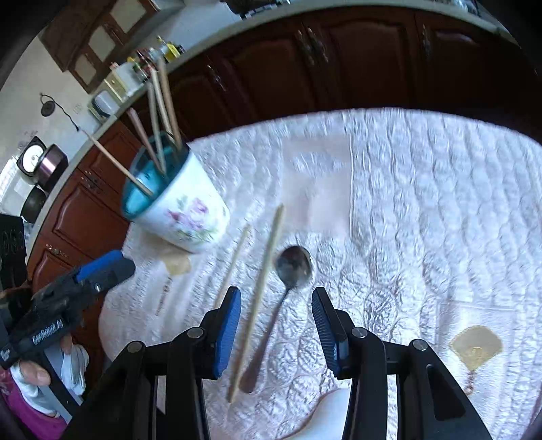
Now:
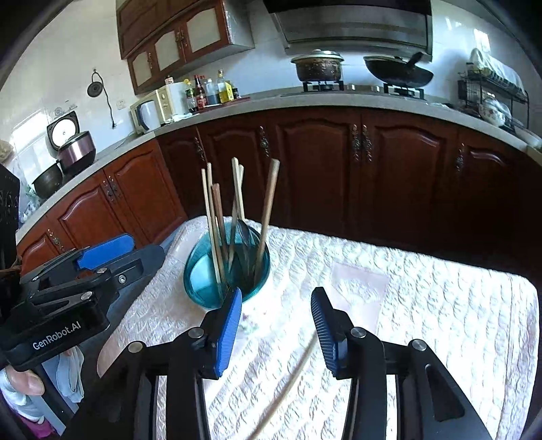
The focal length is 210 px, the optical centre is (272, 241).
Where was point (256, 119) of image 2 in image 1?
[201, 61]
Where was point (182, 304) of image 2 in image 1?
[149, 242]
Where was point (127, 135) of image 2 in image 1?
[93, 130]
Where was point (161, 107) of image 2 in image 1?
[114, 91]
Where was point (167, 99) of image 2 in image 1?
[117, 82]
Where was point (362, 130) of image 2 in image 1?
[309, 34]
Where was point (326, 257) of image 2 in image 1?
[271, 138]
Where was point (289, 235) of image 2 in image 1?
[231, 133]
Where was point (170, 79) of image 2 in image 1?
[114, 64]
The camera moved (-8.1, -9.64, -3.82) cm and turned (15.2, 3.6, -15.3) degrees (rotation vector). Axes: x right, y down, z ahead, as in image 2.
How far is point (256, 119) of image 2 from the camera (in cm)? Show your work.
Same point in image 1: (201, 61)
Lens distortion: too large to triangulate
Depth by eye ~ 79.2 cm
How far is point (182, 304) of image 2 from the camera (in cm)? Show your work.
Same point in image 1: (149, 242)
Lens distortion: too large to triangulate
Depth by eye ~ 36.2 cm
